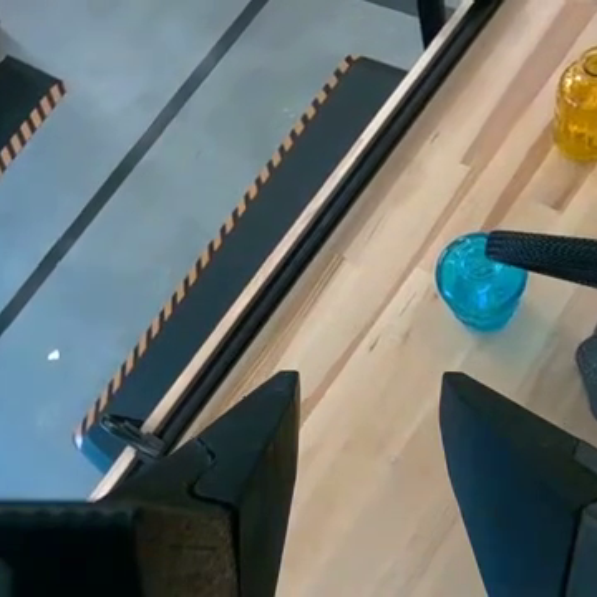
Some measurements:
Which is horizontally closer to the right edge of the image, the small amber vase @ (596, 85) or the blue vase @ (481, 284)?

The small amber vase.

Measuring horizontal pixel position from the image's left edge, is the blue vase @ (481, 284) farther from that edge than the small amber vase @ (596, 85)?

No.

